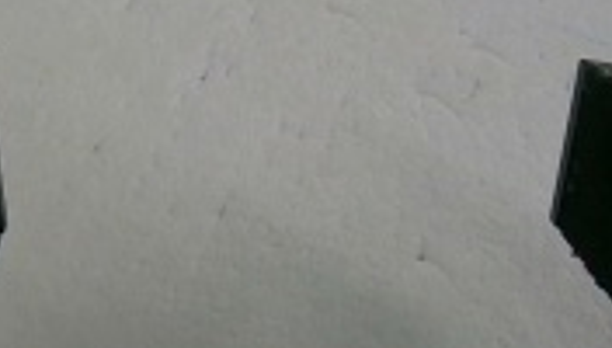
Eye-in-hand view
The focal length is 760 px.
- For this image, is pixel (530, 182) less than 9.7 cm away from the camera? (Y/N)
- N
- How far is pixel (276, 273) from me, looking through this camera (cm)? Reply in plain English.
- 13.6 cm, roughly.
- Is pixel (203, 318) less than 20 cm away from where the picture was taken? (Y/N)
- Y
- distance from camera to pixel (172, 241) (cm)? Reply in plain English.
- Close to 13.7 cm.
- what depth is pixel (370, 92) at
Answer in cm. Reply in plain English.
- I'd say 16.1 cm.
